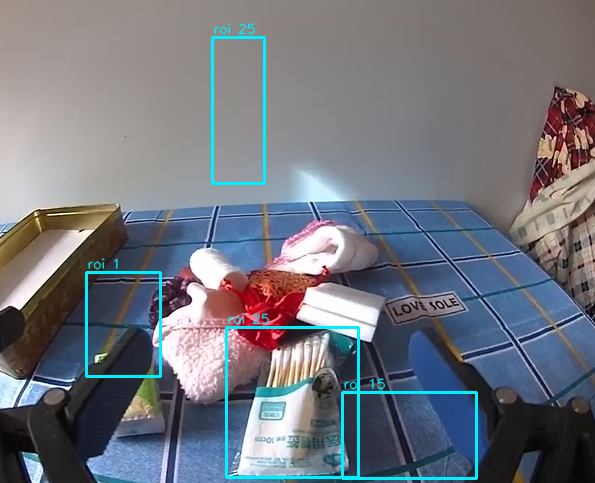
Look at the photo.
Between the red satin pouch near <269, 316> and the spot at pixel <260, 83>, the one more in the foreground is the red satin pouch near <269, 316>.
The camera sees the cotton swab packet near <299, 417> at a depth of 0.16 meters.
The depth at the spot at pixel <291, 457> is 0.14 meters.
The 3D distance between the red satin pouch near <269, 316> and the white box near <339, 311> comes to 0.05 meters.
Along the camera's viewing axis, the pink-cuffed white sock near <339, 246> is 0.28 meters out.
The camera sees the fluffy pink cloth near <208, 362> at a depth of 0.20 meters.
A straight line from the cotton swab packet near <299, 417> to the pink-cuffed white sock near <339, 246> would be 0.16 meters long.
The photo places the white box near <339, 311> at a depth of 0.21 meters.
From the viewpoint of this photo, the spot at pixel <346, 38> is 0.40 meters away.
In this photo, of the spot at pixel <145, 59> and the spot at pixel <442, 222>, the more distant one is the spot at pixel <442, 222>.
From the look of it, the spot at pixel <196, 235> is 0.42 meters from the camera.
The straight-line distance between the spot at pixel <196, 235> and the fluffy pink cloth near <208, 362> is 0.25 meters.
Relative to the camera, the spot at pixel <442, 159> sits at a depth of 0.52 meters.
